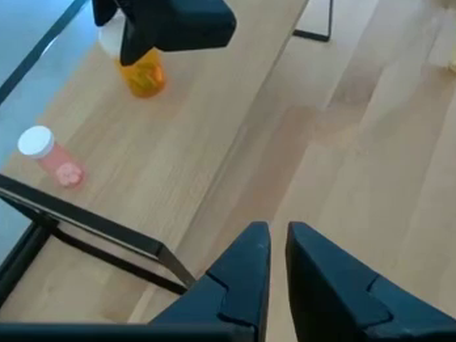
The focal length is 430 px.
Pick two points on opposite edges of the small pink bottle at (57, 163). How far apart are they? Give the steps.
Real size: about 6.4 cm
Opposite edges: (25, 131), (77, 183)
Size in pixels = sqrt((77 - 25)^2 + (183 - 131)^2) = 74 px
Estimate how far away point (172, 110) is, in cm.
39.8
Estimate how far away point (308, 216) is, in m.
0.48
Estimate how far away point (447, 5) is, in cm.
60.7
